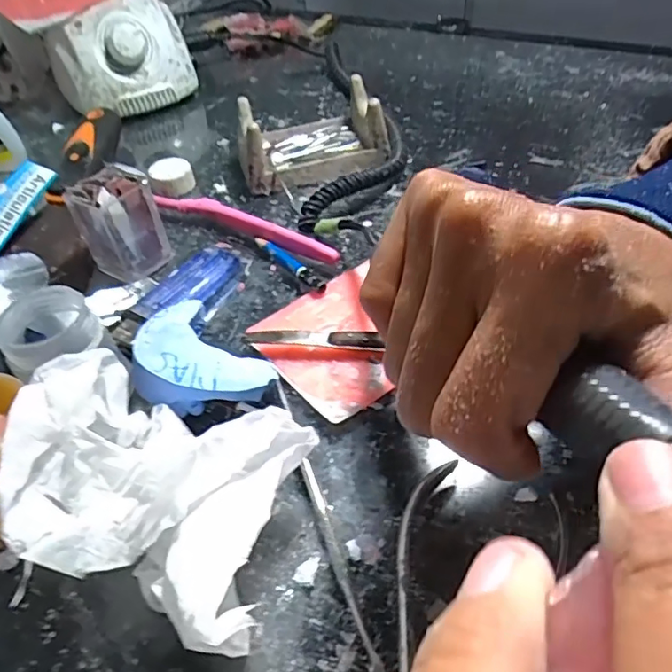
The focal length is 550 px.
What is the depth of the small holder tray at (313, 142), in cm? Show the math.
Endpoints: (238, 148), (386, 120)
Physical size ≈ 10.4 cm
Size in the image = √((386 - 238)² + (148 - 120)²) = 151 px
Depth = focal length · physical size / size in the image = 550 · 10.4 / 151 = 37.9 cm
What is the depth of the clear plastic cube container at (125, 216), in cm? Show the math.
Endpoints: (97, 172), (147, 277)
Physical size ≈ 6.4 cm
Size in the image = √((147 - 97)² + (277 - 172)²) = 116 px
Depth = focal length · physical size / size in the image = 550 · 6.4 / 116 = 30.3 cm
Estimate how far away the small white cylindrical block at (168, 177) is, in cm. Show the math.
Endpoints: (149, 177), (194, 177)
Physical size ≈ 3.1 cm
Size in the image = 194 - 149 = 45 px
Depth = focal length · physical size / size in the image = 550 · 3.1 / 45 = 37.9 cm
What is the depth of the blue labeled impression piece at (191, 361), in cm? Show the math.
Endpoints: (156, 312), (257, 402)
Physical size ≈ 6.0 cm
Size in the image = √((257 - 156)² + (402 - 312)²) = 135 px
Depth = focal length · physical size / size in the image = 550 · 6.0 / 135 = 24.4 cm
